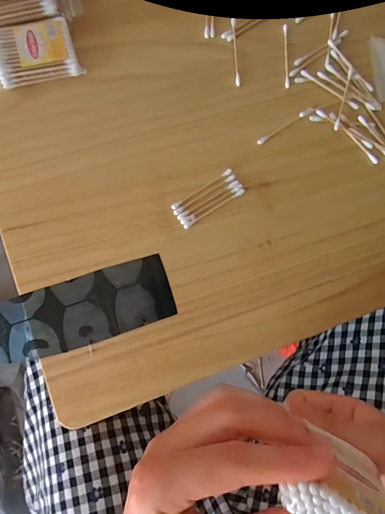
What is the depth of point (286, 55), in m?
0.336
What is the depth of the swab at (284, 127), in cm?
32.9
